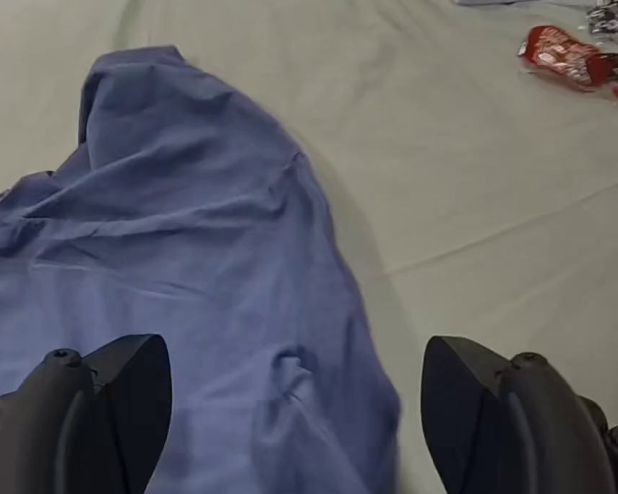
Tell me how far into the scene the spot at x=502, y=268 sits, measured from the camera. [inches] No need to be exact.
7

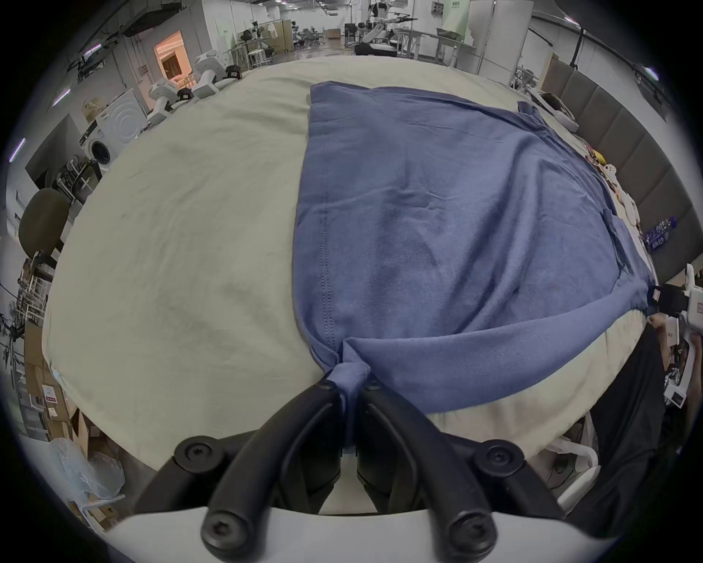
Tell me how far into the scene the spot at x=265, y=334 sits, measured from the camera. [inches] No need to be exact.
4

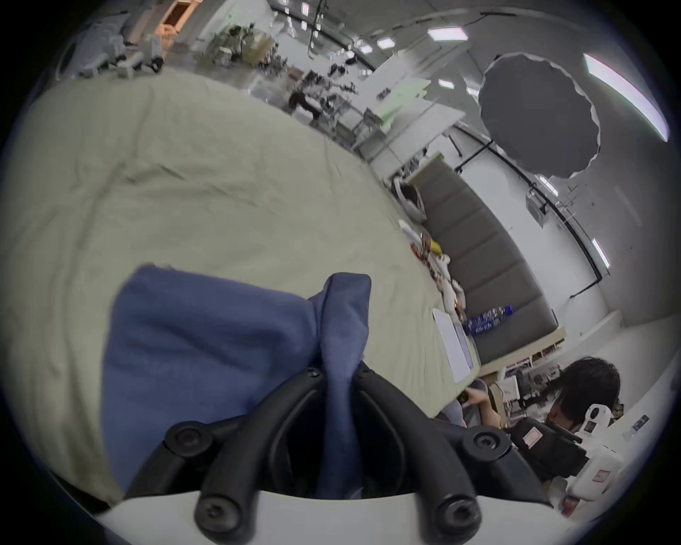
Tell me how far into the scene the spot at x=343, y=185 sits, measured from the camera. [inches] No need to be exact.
22

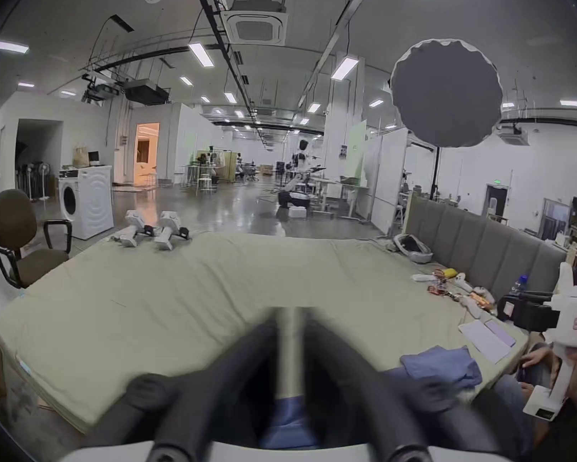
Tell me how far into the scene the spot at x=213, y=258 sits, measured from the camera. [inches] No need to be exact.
34

